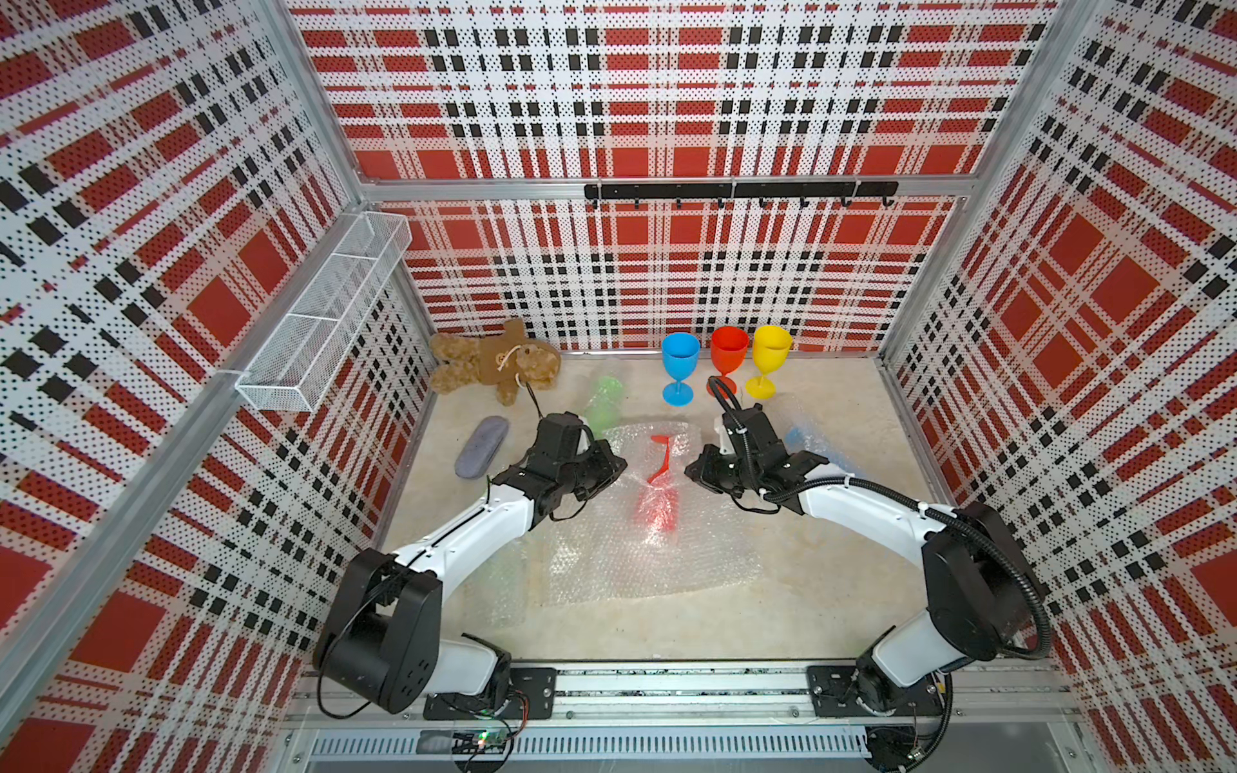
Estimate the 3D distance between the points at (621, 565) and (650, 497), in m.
0.140
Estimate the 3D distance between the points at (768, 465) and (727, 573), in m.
0.270
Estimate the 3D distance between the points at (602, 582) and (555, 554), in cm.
9.9
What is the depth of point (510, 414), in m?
1.130
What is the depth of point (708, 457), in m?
0.781
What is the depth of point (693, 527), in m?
0.911
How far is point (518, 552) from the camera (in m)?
0.836
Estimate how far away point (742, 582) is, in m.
0.829
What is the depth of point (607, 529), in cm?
88.7
